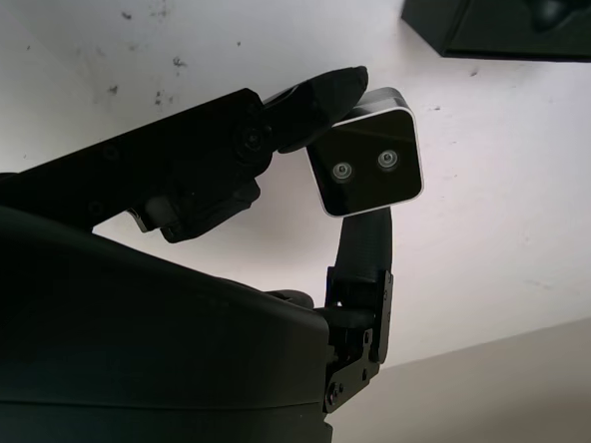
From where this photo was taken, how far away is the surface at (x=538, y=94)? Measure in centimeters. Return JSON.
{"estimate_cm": 23.0}
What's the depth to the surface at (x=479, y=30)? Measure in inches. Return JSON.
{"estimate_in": 5.6}
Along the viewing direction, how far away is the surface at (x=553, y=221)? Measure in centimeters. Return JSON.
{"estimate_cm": 36.1}
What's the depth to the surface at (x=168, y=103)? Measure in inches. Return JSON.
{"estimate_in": 7.0}
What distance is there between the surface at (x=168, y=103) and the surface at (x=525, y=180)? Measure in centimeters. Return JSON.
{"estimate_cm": 26.3}
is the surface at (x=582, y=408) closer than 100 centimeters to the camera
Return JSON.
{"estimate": true}
